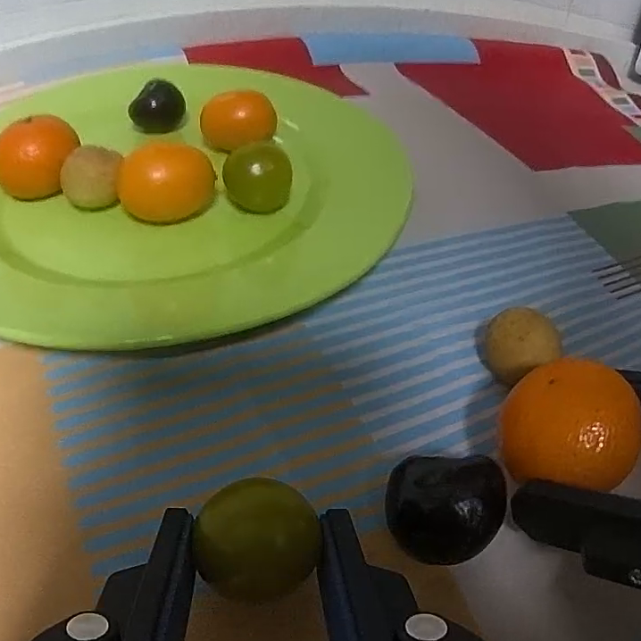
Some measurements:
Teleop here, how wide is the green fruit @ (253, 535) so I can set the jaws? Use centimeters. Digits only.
2.7

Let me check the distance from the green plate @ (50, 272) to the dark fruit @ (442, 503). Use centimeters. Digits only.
15.1

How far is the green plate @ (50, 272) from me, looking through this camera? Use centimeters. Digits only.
18.6

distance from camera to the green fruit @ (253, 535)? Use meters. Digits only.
0.106

